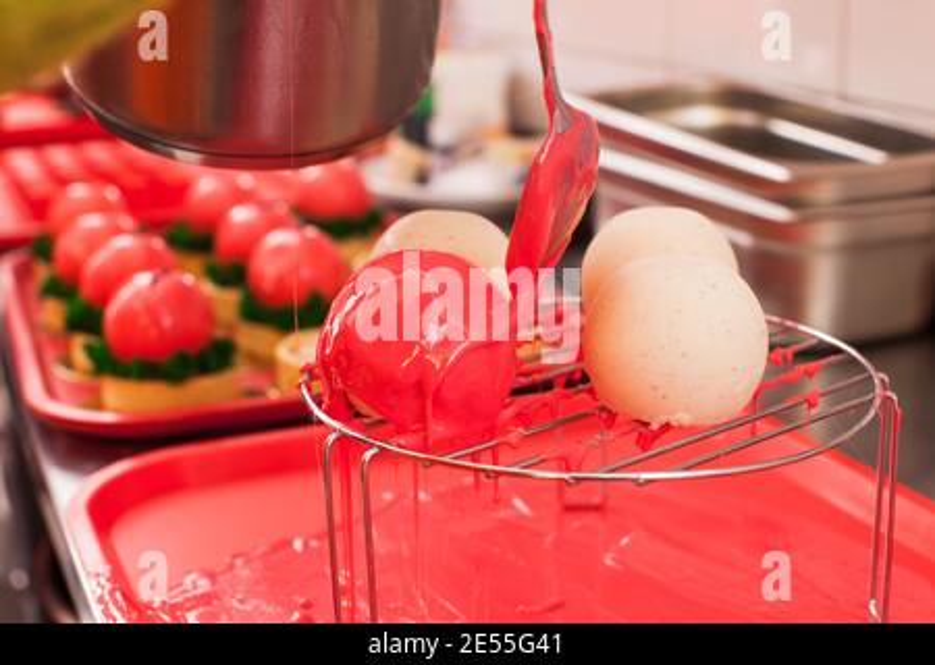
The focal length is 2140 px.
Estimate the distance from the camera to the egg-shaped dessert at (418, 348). 66.4 cm.
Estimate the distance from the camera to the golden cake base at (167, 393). 101.5 cm.
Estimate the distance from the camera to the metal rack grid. 85.2 cm.
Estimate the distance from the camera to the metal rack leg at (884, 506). 82.9 cm.
